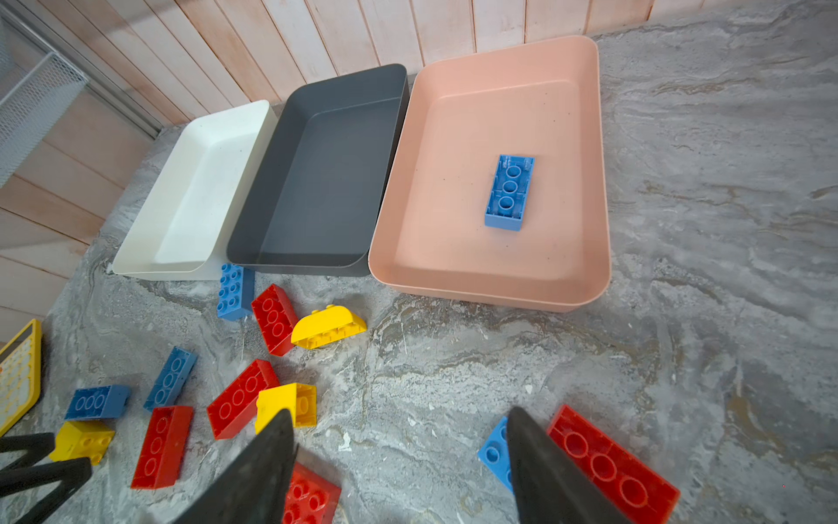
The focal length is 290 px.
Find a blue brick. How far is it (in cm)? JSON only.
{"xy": [510, 188], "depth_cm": 27.1}
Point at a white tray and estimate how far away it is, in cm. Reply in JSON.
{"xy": [179, 235], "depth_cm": 44.4}
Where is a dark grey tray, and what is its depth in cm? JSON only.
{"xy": [303, 230], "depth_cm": 36.0}
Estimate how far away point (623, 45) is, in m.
0.32
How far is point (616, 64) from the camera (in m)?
0.32
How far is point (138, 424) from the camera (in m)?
0.33
